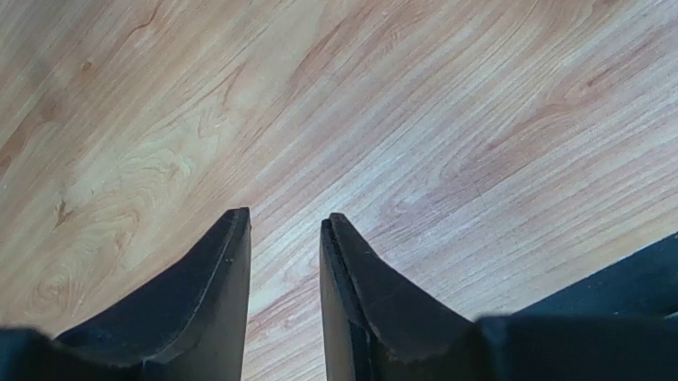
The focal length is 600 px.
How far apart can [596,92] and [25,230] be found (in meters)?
0.392

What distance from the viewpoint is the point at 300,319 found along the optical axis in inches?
14.03

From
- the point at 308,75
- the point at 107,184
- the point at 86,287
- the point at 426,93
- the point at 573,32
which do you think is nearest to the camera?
the point at 573,32

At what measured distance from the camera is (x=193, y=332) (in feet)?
0.238

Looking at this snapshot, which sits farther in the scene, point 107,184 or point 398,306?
point 107,184

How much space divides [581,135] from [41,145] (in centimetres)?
34.2

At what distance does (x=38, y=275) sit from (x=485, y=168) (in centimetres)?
34.2

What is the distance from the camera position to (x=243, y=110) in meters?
0.332

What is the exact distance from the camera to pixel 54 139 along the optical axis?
0.394 metres

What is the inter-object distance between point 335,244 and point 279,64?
218mm

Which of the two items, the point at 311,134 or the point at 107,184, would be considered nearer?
the point at 311,134

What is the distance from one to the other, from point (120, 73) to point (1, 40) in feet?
0.358

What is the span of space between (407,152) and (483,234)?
2.14 inches

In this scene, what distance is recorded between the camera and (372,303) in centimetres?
8.7

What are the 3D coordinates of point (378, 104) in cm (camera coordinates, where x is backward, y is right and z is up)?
(-30.2, 1.9, 4.4)

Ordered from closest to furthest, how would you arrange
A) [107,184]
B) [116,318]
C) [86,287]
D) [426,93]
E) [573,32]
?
[116,318] < [573,32] < [426,93] < [107,184] < [86,287]

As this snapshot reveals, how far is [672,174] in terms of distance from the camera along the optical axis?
0.864ft

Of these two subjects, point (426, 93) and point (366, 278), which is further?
point (426, 93)

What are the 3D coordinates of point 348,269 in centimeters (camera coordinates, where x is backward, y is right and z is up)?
(-10.2, 0.1, -1.3)

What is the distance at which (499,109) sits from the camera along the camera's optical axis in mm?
281

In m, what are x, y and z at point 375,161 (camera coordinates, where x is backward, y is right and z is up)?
(-0.311, 0.018, 0.015)

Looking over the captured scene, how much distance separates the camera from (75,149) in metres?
0.389

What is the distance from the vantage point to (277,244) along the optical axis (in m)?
0.348
